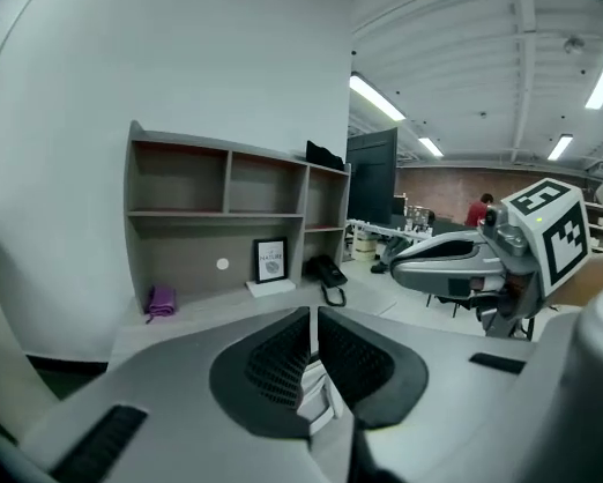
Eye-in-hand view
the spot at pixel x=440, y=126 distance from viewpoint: 2.48 m
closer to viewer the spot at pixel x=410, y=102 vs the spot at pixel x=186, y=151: the spot at pixel x=186, y=151
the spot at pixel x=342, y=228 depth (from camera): 0.88 m
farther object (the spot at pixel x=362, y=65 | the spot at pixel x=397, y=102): the spot at pixel x=397, y=102
